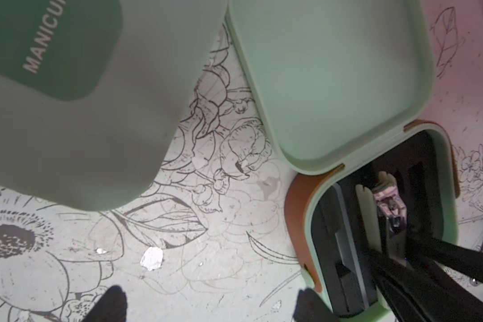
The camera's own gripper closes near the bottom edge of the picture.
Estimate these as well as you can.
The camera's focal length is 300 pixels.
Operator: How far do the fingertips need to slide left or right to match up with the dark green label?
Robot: I need to move sideways to line up with the dark green label, and the move is 5.3 cm to the left.
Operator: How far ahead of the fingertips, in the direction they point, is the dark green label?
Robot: To be level with the dark green label, the gripper must still advance 4.0 cm.
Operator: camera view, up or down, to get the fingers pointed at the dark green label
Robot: To face the dark green label head-on, the arm should shift in its camera frame up.
